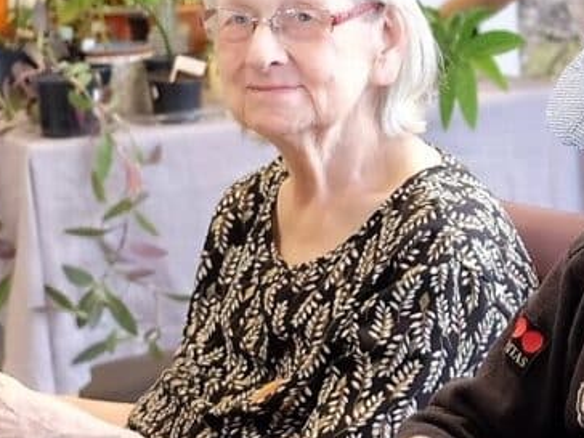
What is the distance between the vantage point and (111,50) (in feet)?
11.6

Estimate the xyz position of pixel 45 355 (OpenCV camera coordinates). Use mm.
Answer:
(-414, 230, 3284)

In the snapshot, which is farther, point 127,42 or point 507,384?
point 127,42

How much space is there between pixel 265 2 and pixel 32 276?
4.10 feet

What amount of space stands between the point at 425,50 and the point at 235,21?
0.70 ft

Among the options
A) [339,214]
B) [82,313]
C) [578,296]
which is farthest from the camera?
[82,313]

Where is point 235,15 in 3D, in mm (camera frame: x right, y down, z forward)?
(-63, -226, 2167)

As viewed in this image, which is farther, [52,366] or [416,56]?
[52,366]

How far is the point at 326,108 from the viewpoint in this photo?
2103 mm

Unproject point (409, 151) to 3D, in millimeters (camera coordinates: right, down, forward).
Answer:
(128, -73, 2107)

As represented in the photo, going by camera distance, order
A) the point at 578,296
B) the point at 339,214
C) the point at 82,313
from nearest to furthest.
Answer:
the point at 578,296 → the point at 339,214 → the point at 82,313

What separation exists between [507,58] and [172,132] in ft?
5.31

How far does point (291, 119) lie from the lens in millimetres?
2110

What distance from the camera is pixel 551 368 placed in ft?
5.56

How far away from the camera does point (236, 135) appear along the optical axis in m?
3.38

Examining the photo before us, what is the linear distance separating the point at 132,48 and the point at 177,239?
1.32ft

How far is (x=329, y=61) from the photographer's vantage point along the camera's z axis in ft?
6.91

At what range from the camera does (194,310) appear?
2259 millimetres

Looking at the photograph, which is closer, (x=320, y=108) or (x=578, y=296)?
(x=578, y=296)

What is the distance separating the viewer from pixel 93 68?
3.37m

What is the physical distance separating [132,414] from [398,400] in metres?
0.49

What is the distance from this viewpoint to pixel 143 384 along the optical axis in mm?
3252

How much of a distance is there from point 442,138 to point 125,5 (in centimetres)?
64
